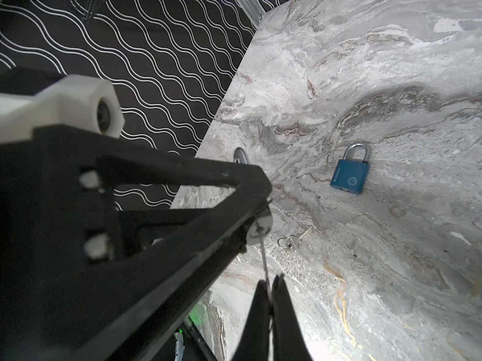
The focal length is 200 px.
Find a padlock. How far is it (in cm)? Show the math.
Pixel: (350, 173)
Edge pixels: (344, 190), (360, 142)
Span in the image = sqrt((360 - 344)^2 + (190 - 142)^2) = 51 px
Actual span ≈ 6.5 cm
Distance = focal length * actual span / span in the image = 200 * 6.5 / 51 = 25.5 cm
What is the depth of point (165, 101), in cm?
51.8
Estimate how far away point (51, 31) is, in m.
0.365
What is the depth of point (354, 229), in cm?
22.8
